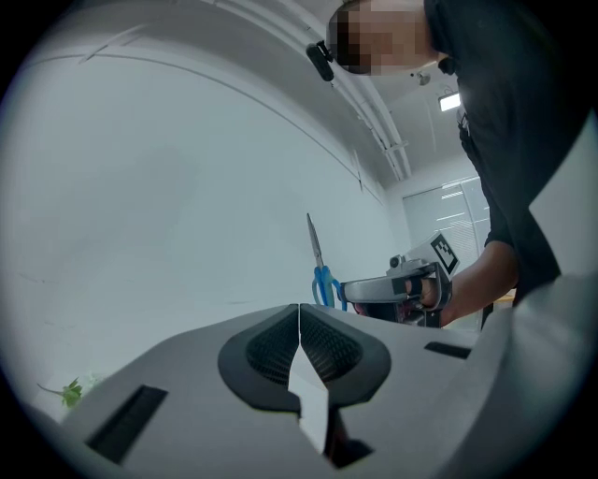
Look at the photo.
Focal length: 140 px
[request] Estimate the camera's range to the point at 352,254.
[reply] 39.2 inches
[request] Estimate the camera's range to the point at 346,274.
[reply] 35.1 inches
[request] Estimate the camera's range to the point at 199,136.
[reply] 16.1 inches
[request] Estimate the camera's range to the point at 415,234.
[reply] 75.1 inches
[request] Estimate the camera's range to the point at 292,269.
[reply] 24.0 inches
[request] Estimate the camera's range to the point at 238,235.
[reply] 18.8 inches
